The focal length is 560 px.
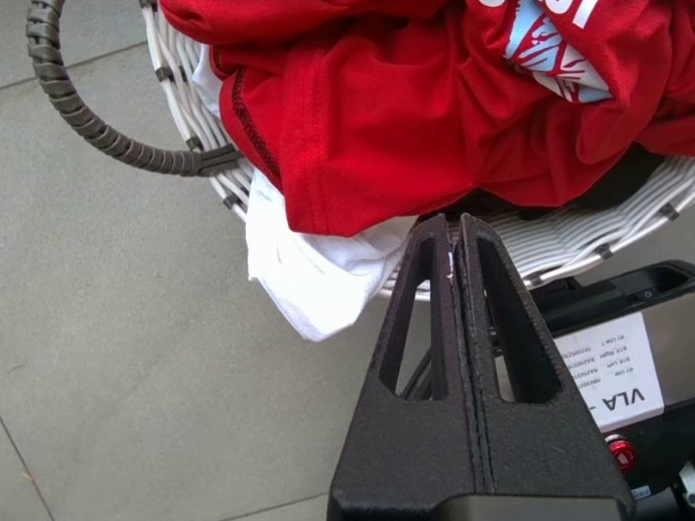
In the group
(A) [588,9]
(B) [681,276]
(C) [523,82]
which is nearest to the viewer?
(A) [588,9]

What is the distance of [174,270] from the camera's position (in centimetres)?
70.6

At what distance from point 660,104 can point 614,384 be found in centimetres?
25.0

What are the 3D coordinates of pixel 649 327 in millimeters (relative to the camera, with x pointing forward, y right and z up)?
(421, 239, -54)

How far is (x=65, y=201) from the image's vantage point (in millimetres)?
687

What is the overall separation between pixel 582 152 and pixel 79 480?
802 mm

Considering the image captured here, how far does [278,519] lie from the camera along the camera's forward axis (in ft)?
2.614

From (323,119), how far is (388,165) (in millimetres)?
41

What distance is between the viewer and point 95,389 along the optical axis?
0.763 metres

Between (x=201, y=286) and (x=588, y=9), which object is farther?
(x=201, y=286)

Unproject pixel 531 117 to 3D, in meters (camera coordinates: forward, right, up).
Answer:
(0.290, 0.098, 0.077)

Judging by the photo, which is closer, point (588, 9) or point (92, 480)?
point (588, 9)

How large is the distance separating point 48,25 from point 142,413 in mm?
612

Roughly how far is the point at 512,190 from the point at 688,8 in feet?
0.438

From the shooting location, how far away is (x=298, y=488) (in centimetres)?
78.1

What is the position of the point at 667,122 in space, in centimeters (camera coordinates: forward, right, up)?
(27.7, 16.8, 7.3)

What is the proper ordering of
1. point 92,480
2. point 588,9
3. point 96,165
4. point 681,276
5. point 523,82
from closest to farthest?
1. point 588,9
2. point 523,82
3. point 681,276
4. point 96,165
5. point 92,480

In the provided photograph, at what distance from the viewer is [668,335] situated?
1.384 feet

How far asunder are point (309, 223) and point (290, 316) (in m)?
0.069

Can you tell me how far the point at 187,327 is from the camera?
0.727 metres

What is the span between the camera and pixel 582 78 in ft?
0.780

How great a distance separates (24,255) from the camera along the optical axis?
708 millimetres

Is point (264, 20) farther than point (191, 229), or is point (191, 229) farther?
point (191, 229)
